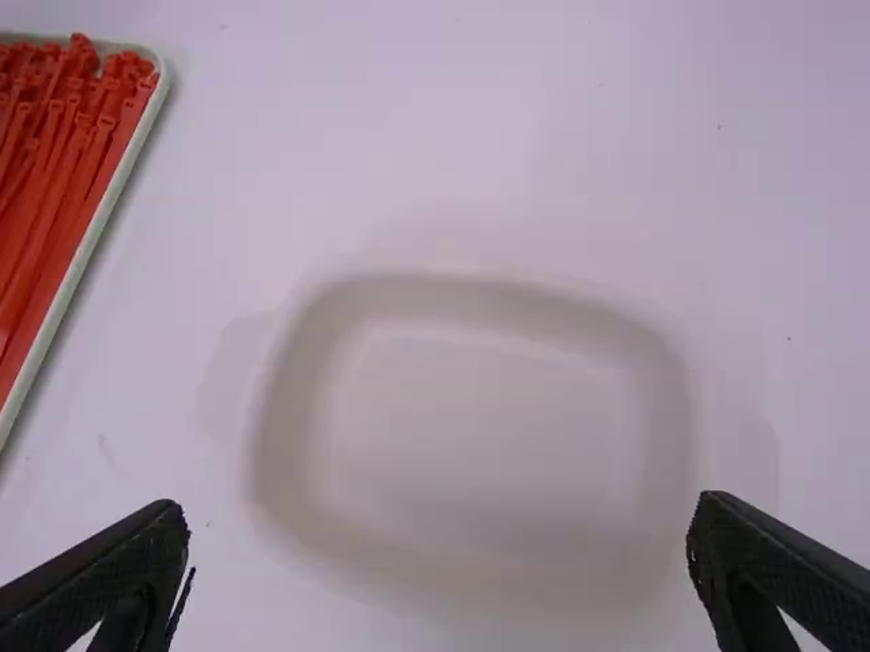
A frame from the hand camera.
The pale green tray seen at (34, 359) sits on which side of the fingers, left or right? Format: JSON
Answer: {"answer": "left"}
Along the line the hand is pointing, how far ahead of the fingertips does the pale green tray seen at (34, 359) lie in centimetres? No need to be exact. Format: JSON
Answer: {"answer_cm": 18}
